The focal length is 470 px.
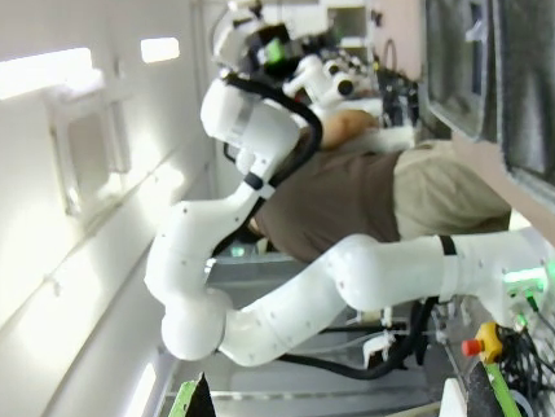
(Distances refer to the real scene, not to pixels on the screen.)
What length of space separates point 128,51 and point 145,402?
277.7 centimetres

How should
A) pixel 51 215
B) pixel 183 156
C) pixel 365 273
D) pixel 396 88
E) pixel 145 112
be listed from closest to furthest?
pixel 365 273, pixel 396 88, pixel 51 215, pixel 145 112, pixel 183 156

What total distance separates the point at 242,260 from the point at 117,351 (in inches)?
104.79

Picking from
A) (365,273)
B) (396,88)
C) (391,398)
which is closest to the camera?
(365,273)

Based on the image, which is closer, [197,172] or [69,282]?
[69,282]

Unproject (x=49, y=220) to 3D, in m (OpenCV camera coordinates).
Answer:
(-1.249, 0.042, 2.399)

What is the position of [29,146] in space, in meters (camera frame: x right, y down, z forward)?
(-1.305, -0.349, 2.252)

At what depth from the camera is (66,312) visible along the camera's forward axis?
96.67 inches

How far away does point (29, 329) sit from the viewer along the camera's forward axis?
208.5cm

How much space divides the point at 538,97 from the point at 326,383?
3733 mm

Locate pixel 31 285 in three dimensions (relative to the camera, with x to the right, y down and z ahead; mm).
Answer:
(-1257, 359, 2169)

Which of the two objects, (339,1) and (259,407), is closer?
(259,407)

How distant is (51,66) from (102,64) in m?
0.71

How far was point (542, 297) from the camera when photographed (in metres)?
0.75

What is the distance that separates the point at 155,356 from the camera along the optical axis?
370.9 cm

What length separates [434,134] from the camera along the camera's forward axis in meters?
1.72

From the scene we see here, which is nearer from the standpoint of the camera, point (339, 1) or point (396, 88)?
point (396, 88)

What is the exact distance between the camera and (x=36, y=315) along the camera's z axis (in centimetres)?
216.7

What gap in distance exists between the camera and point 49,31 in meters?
2.45

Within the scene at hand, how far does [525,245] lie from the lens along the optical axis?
785mm

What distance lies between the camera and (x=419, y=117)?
1.74 meters

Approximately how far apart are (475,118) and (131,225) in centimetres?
314.2

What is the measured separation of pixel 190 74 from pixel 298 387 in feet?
11.92
